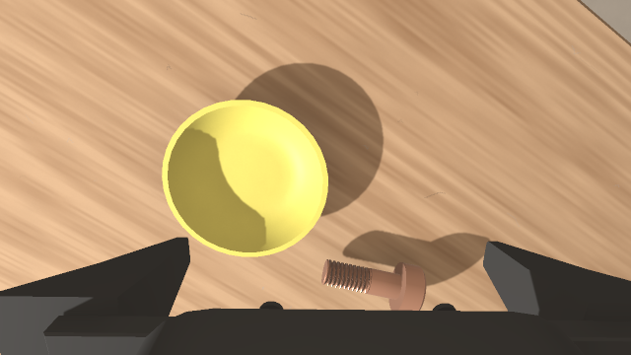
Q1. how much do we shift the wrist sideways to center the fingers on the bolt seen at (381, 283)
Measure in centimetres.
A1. right by 3.2 centimetres

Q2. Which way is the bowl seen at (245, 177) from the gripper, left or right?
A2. left

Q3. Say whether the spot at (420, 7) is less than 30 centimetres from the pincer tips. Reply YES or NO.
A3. YES

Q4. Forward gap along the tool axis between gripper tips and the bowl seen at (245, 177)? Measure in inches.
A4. 4.0 inches

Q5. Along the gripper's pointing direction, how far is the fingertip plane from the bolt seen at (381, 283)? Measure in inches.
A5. 3.3 inches

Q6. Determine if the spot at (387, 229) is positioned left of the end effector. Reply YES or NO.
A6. NO

